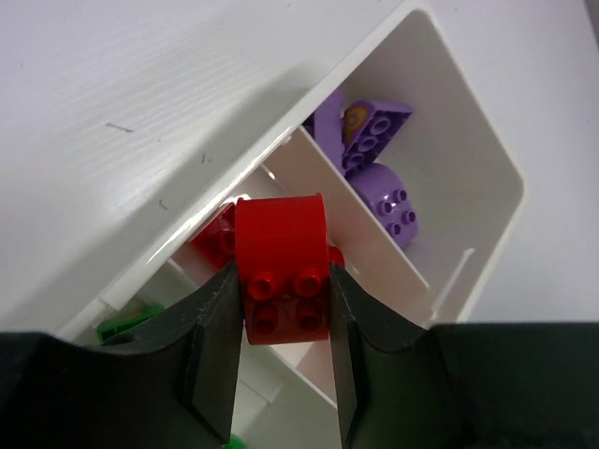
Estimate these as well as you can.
left or right from the fingertips to the purple brick located at (x=377, y=184): right
the purple brick located at (x=377, y=184) approach depth from fingertips (m): 0.088
